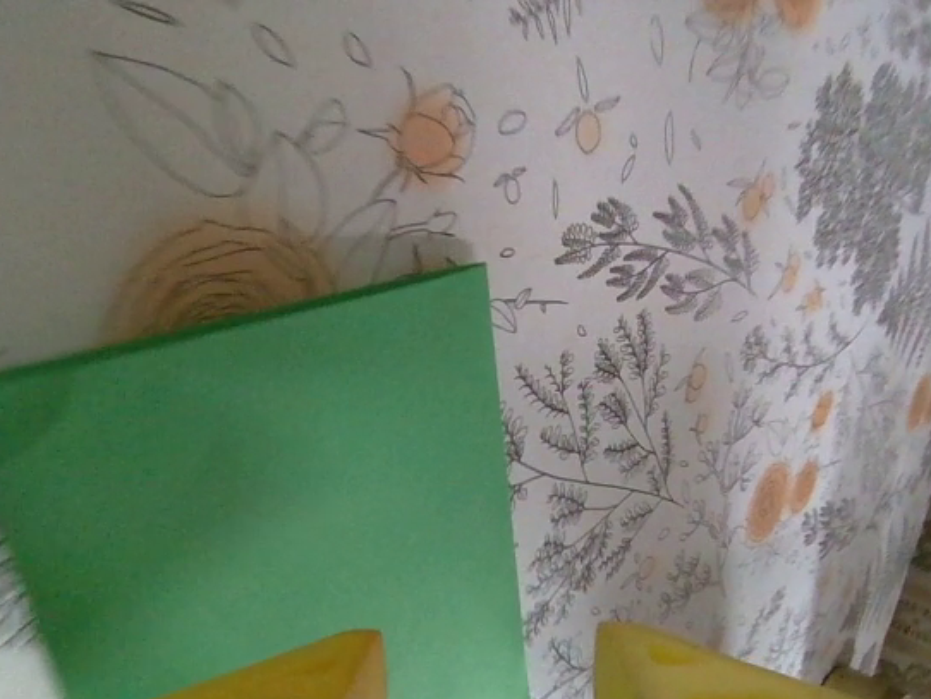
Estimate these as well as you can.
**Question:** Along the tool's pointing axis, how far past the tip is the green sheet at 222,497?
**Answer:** Around 1.0 inches.

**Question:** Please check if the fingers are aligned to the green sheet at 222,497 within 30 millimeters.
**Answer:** No.

